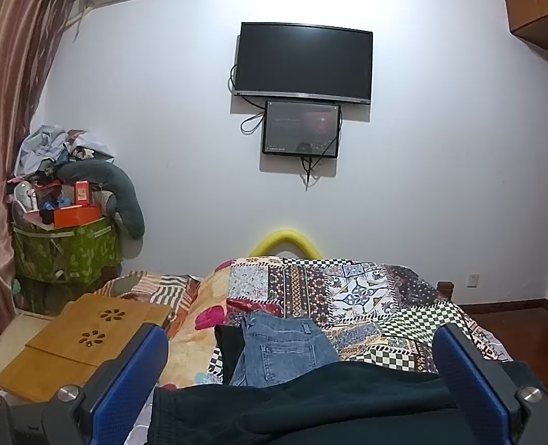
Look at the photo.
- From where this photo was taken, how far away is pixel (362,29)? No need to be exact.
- Around 1.6 m.
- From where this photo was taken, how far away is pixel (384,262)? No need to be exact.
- Around 1.8 m.
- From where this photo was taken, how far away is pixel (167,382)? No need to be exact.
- Around 0.6 m.
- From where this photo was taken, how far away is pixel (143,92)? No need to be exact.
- Around 1.7 m.
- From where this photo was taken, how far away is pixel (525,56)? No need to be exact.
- Around 1.5 m.
